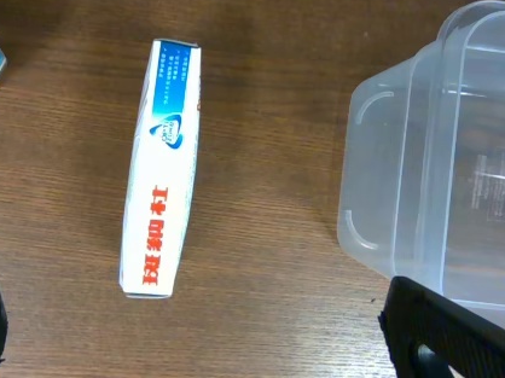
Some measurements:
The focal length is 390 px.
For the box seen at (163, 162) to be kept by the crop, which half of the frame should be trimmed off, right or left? Right
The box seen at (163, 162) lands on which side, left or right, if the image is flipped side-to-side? Right
